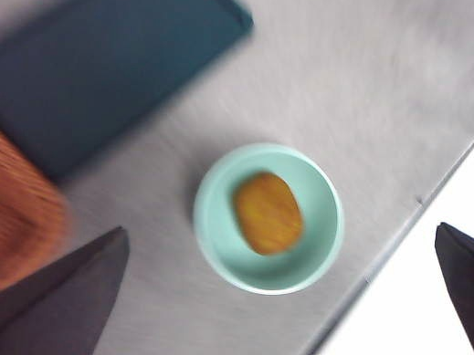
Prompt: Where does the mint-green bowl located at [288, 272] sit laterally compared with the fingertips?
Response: 0.003 m to the right

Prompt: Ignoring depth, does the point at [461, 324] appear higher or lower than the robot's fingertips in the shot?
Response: lower

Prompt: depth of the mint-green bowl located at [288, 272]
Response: approx. 0.354 m

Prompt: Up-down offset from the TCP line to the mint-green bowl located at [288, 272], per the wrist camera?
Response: 0.162 m down

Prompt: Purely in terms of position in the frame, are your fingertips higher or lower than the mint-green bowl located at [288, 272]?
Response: higher

